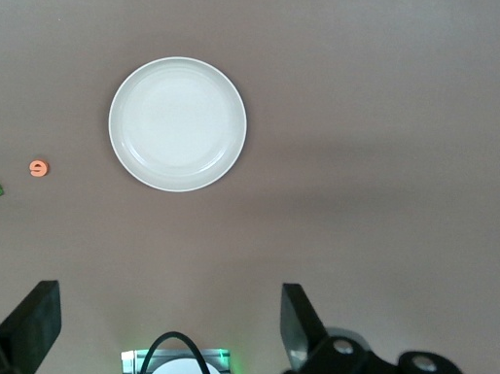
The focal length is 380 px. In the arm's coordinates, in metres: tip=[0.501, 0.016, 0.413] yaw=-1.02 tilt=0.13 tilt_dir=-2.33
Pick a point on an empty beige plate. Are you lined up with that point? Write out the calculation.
Empty beige plate: at (178, 124)
Spot straight below the gripper: (178, 128)
Offset right in the image ~ 0.000 m
Offset up in the image ~ 0.005 m
Image right, in the arm's axes = (cos(yaw), sin(yaw)) = (cos(-1.02), sin(-1.02)) = (0.523, -0.852)
Image up, in the arm's axes = (-sin(yaw), cos(yaw)) = (0.852, 0.523)
Move = offset right * image right + offset up * image up = 0.000 * (0.523, -0.852) + 0.005 * (0.852, 0.523) = (0.004, 0.003) m
New position = tip + move = (0.501, 0.016) + (0.004, 0.003) = (0.505, 0.019) m
Distance to move = sqrt(0.004**2 + 0.003**2) = 0.005 m
Lined up (within 0.02 m)? 0.005 < 0.02, so yes
